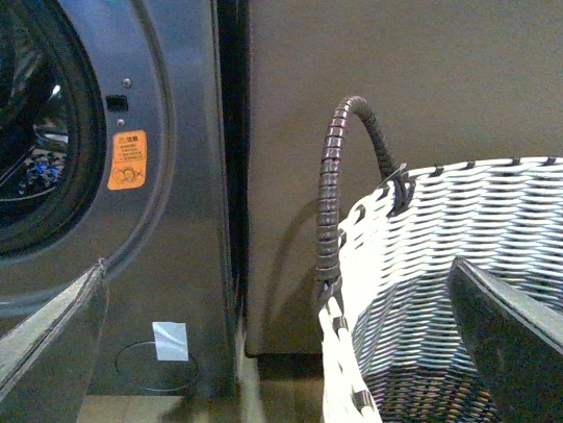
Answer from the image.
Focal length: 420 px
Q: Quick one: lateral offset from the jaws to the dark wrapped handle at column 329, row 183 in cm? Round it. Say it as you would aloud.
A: right four centimetres
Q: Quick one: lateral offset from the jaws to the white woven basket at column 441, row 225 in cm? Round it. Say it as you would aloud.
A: right eighteen centimetres
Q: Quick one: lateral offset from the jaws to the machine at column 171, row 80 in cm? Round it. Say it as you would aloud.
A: left six centimetres
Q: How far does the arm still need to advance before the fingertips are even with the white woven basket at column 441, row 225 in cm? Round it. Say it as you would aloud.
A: twenty-two centimetres
